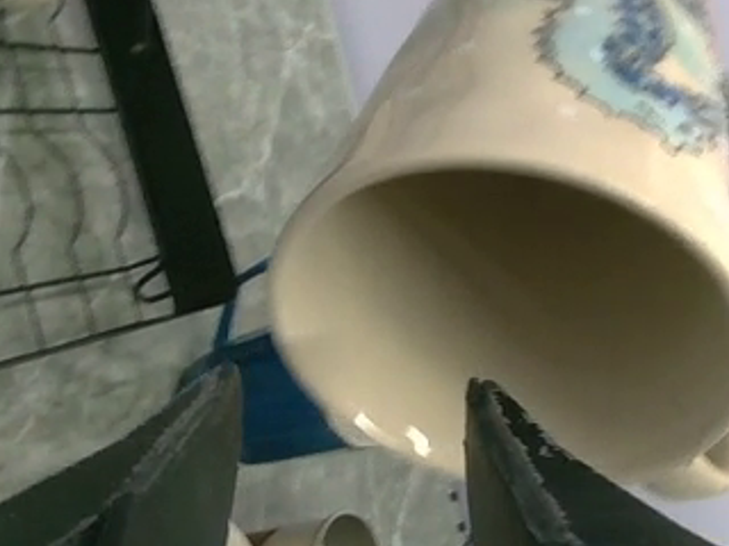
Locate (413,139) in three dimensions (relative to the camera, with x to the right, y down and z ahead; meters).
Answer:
(0.008, -0.023, 0.155)

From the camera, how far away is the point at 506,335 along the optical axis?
0.212 m

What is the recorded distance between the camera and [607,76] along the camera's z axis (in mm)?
170

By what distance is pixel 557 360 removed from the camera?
204mm

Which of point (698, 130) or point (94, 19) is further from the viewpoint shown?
point (94, 19)

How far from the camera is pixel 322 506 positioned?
635 millimetres

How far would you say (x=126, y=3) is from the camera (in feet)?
1.682

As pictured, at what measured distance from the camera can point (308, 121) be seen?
0.763 meters

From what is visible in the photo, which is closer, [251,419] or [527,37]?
[527,37]

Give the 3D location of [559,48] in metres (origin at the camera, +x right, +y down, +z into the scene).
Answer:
(0.038, -0.044, 0.174)

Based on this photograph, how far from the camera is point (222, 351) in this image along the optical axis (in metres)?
0.528

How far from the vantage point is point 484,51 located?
176mm

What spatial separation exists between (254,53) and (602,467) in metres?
0.595

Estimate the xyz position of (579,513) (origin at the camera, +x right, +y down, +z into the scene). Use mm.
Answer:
(21, 24, 87)

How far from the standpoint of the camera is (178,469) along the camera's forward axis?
10.8 cm

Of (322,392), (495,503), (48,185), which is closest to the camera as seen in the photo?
(495,503)

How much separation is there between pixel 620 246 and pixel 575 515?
0.134 metres

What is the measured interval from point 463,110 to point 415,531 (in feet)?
2.066

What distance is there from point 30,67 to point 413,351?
1.265ft

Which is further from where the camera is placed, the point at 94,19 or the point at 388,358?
the point at 94,19

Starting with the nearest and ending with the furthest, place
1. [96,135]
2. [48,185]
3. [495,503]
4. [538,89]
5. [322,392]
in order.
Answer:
[495,503]
[538,89]
[322,392]
[48,185]
[96,135]

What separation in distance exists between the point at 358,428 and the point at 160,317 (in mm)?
352

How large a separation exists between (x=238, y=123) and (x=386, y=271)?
19.33 inches
